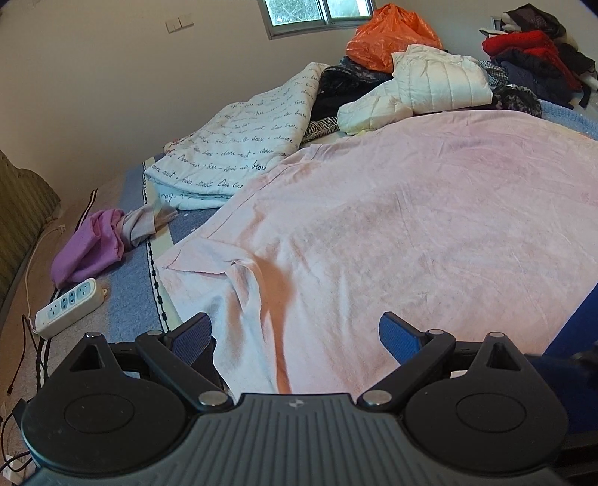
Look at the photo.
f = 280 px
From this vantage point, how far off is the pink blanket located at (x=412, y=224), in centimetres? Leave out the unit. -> 31.4
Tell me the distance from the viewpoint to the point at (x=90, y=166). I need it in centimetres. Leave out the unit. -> 137.8
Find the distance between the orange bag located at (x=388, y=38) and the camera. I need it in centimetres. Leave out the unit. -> 74.0
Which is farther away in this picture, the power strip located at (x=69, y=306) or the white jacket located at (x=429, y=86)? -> white jacket
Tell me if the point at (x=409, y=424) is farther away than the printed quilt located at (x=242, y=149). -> no
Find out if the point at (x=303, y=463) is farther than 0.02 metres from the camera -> yes
